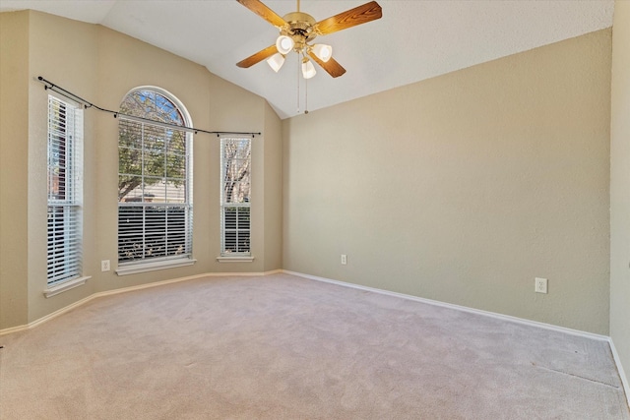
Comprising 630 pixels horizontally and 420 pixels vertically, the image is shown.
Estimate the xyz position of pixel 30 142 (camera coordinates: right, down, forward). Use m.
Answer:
(-2.47, -0.59, 2.74)

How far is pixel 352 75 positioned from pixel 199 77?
7.56ft

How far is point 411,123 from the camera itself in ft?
11.7

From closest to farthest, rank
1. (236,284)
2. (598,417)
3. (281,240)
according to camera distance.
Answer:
(598,417) < (236,284) < (281,240)

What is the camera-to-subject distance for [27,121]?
107 inches

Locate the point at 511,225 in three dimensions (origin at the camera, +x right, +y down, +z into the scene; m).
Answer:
(1.81, 0.15, 2.91)

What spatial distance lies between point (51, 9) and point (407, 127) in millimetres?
3673

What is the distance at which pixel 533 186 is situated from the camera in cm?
280

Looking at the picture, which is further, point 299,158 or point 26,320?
point 299,158

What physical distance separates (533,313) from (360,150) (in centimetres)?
247

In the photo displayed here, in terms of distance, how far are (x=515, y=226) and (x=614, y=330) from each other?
39.3 inches

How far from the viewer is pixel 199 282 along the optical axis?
4.26m

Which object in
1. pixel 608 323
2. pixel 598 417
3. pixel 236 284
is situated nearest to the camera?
pixel 598 417

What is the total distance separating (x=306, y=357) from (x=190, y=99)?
3.84 meters

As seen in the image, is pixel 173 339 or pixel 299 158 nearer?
pixel 173 339

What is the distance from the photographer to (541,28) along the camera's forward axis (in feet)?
8.55

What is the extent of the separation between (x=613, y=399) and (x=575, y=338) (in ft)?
2.96

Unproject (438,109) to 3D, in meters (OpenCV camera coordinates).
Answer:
(1.32, -1.07, 3.36)

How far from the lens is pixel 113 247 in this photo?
12.5ft

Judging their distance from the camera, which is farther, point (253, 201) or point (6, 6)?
point (253, 201)

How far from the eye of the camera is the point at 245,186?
4.79 m

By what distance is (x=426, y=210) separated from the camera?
347 cm

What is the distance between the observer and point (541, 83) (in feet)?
9.01
